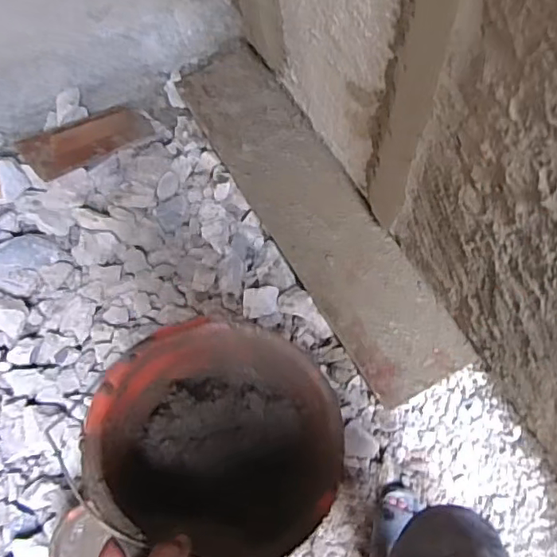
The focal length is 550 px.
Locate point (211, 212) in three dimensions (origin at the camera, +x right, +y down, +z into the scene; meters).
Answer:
(-0.211, -0.207, 1.823)

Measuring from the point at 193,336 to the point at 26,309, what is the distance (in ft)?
4.249

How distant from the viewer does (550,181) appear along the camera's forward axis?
813 millimetres

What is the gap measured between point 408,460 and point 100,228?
1169mm

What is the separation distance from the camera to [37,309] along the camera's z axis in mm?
1737

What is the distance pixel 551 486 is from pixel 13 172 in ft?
5.950

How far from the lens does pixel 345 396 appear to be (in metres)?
1.474

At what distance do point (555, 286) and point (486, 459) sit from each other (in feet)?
2.211

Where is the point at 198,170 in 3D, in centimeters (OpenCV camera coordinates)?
(-26.3, -35.8, 190.8)

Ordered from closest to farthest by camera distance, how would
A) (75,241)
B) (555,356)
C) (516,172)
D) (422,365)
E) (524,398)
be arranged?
(516,172)
(555,356)
(524,398)
(422,365)
(75,241)

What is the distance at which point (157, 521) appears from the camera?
58.9 centimetres

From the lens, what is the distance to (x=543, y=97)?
73.6cm

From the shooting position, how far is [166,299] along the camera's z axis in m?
1.715

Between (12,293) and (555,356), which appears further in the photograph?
(12,293)

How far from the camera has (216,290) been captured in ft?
5.587

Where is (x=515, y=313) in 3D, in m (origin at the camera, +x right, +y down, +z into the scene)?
(0.499, 0.077, 1.117)

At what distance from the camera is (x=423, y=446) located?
142.3 centimetres

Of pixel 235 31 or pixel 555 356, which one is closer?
pixel 555 356

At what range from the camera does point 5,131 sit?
1.963 meters

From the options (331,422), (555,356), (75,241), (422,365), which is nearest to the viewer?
(331,422)

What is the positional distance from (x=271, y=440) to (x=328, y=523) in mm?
906

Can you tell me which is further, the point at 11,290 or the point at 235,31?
the point at 235,31

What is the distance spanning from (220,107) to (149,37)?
0.305 meters
